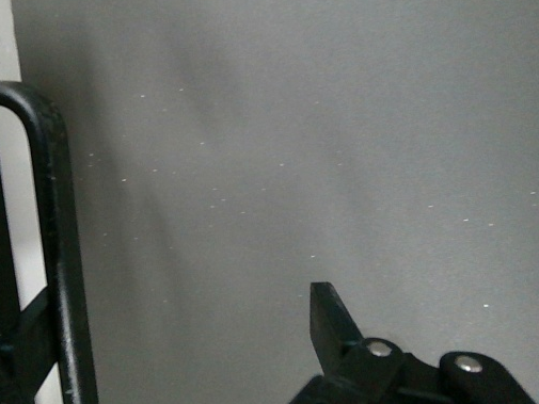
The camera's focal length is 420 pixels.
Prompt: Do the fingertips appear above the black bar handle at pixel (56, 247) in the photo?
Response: no

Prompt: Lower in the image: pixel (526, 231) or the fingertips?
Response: the fingertips

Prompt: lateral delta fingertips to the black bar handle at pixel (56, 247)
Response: 0.038 metres left

